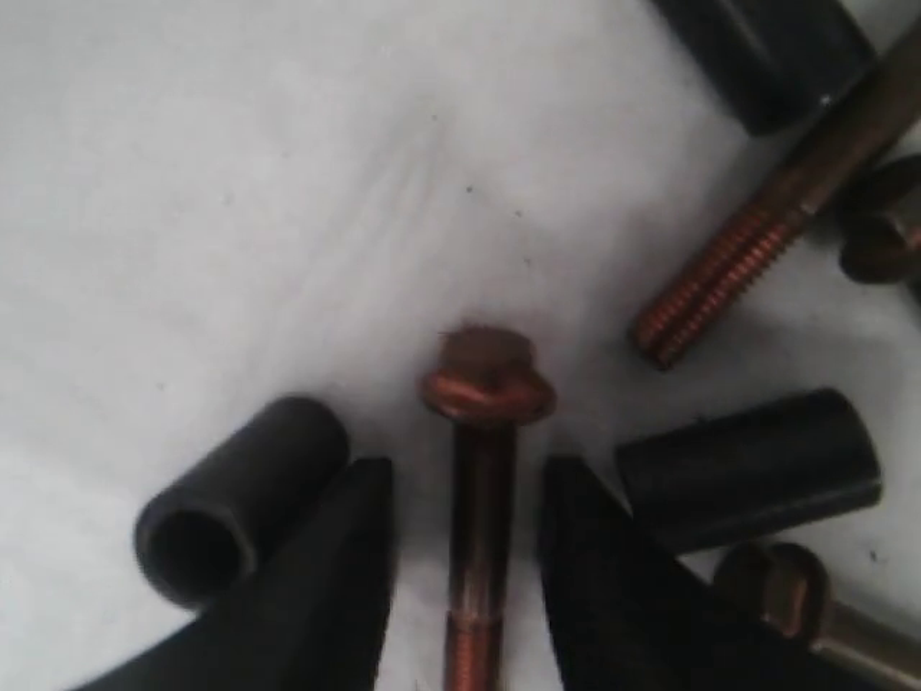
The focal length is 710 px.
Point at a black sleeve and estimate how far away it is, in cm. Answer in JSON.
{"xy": [236, 497], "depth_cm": 8.8}
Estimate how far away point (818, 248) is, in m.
0.109
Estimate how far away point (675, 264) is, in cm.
11.0
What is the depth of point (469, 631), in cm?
11.0
